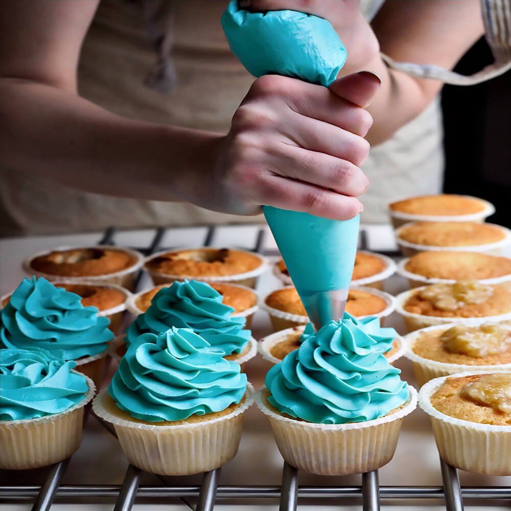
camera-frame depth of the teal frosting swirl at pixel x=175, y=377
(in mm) 475 mm
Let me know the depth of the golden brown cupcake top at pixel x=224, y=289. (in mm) 637 mm
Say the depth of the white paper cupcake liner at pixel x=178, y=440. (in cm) 47.1 cm
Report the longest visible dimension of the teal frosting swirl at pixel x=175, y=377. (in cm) 5.9 cm
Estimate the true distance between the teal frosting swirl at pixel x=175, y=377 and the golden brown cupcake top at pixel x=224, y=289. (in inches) 6.5 in
